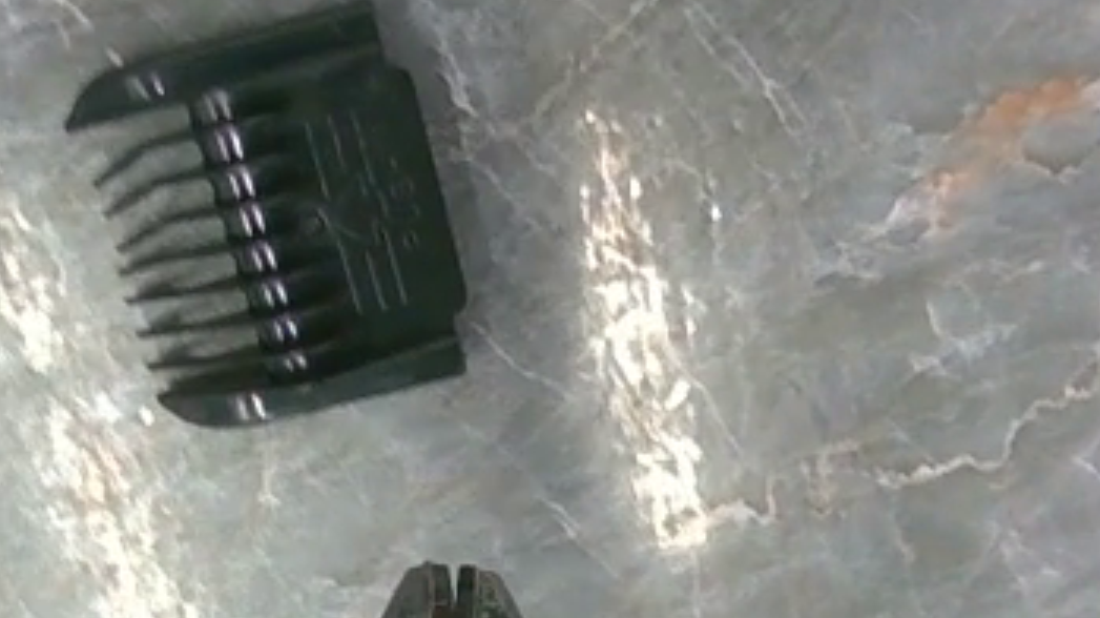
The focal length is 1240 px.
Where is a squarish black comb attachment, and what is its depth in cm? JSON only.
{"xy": [285, 250], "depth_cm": 15.6}
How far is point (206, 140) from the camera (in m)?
0.152
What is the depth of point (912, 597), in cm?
18.5
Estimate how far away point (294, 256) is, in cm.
15.7
